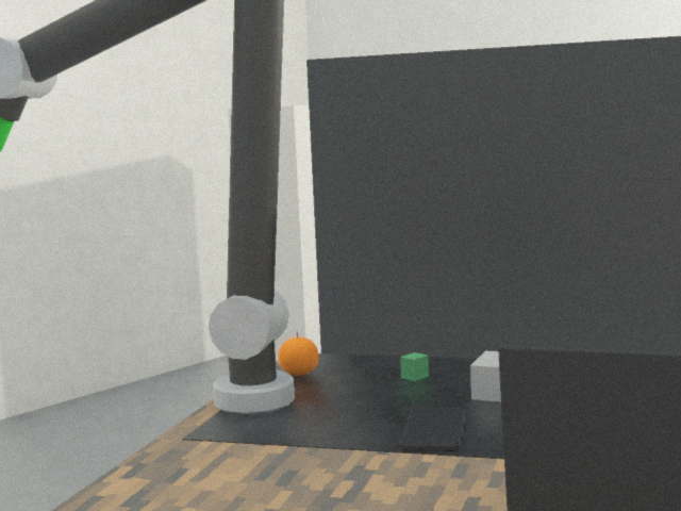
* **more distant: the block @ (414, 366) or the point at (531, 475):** the block @ (414, 366)
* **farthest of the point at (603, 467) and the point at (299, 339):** the point at (299, 339)
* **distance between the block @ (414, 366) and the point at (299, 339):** 0.19 meters
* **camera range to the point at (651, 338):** 1.72 meters
